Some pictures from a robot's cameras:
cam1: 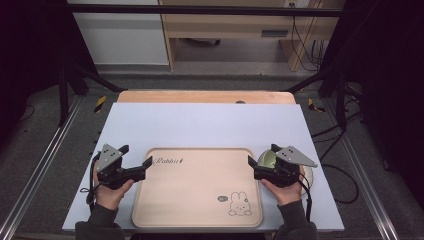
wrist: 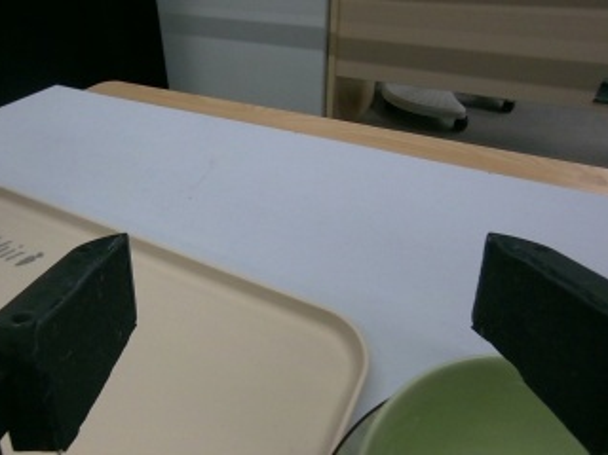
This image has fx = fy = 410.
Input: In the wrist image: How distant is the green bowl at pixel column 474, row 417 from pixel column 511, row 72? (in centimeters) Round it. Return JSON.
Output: {"estimate_cm": 127}
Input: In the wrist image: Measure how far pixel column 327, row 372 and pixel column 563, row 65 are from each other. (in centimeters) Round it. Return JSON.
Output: {"estimate_cm": 126}
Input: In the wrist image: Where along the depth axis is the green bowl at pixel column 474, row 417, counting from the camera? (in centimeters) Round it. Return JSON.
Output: {"estimate_cm": 16}
